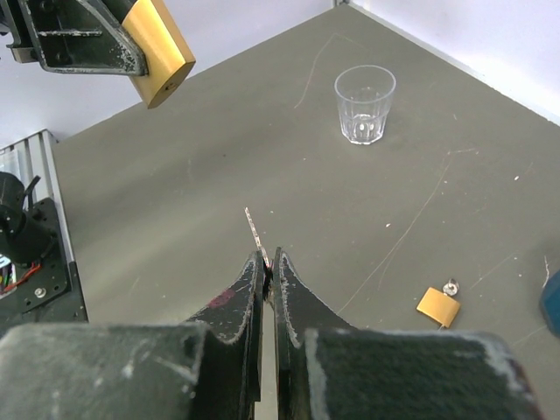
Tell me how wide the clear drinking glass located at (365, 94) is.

about 7.6 cm

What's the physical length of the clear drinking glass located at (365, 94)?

about 11.4 cm

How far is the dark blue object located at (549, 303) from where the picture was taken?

about 33.7 cm

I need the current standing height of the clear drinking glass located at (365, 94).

about 8.7 cm

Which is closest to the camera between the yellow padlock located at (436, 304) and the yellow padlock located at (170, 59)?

the yellow padlock located at (170, 59)

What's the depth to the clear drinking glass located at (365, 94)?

about 52.6 cm

